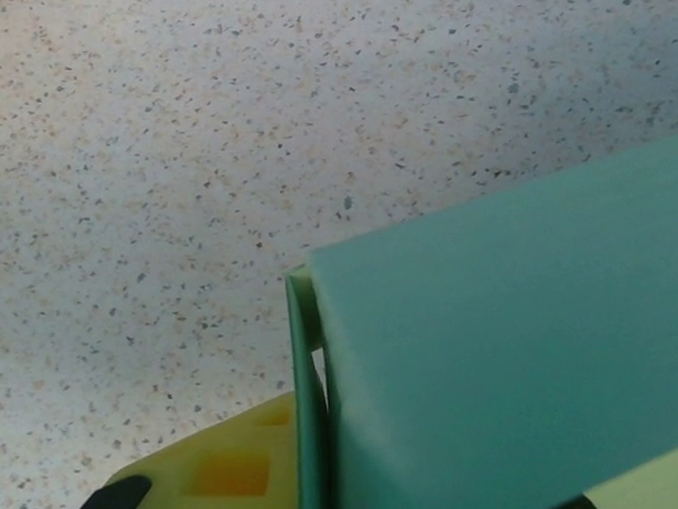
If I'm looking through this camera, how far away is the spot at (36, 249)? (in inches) 9.4
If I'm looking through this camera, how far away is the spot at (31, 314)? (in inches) 9.1
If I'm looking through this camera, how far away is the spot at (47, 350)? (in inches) 8.9
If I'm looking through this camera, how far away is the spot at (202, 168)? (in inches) 9.2
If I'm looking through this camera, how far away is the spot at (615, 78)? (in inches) 8.4
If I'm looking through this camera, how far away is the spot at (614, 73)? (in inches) 8.4
